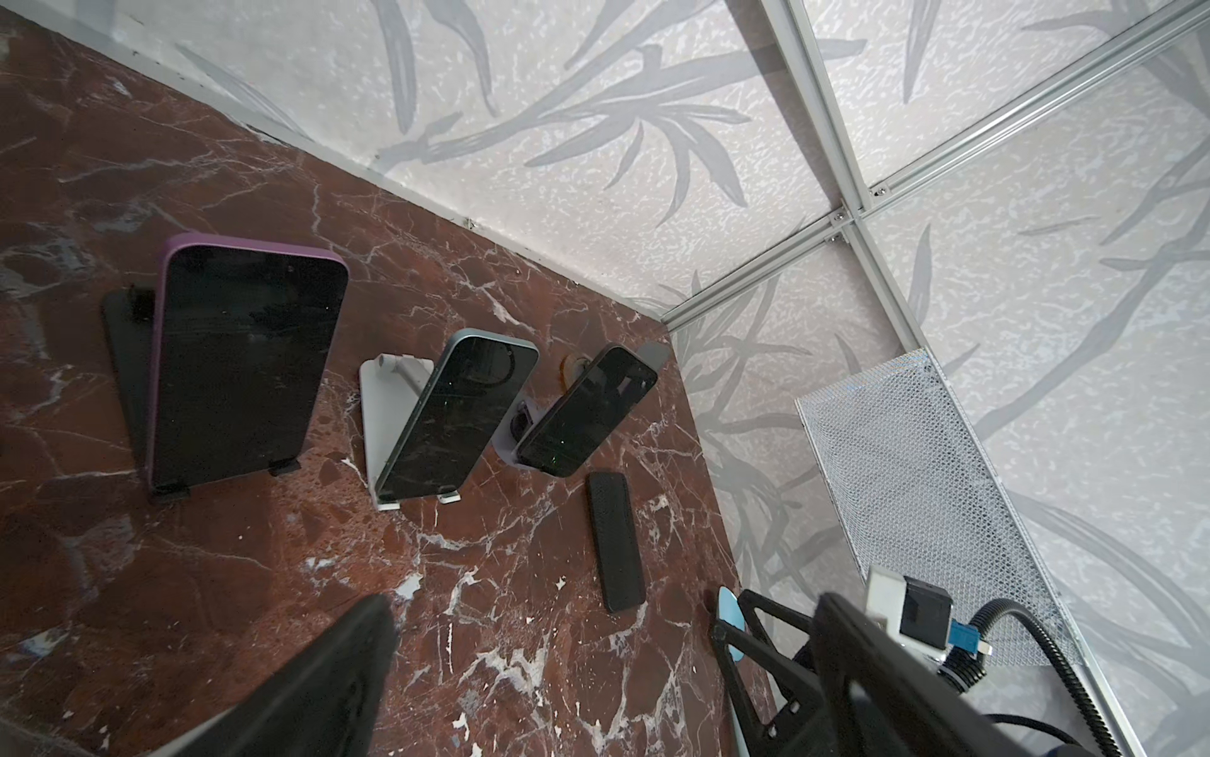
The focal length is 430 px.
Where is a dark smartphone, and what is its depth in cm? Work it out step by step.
Position in the image: (615, 382)
Edges: (537, 468), (637, 357)
Size in the image = sqrt((637 - 537)**2 + (468 - 357)**2) = 149 px
Physical size ~ 14.5 cm
Distance = focal length * physical size / size in the image = 430 * 14.5 / 149 = 41.8 cm
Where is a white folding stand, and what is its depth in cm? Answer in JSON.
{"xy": [392, 376], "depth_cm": 36.7}
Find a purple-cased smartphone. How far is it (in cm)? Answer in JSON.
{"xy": [249, 298], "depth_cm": 19.8}
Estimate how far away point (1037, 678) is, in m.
0.517
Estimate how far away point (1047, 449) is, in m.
0.549
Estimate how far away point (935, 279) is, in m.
0.646
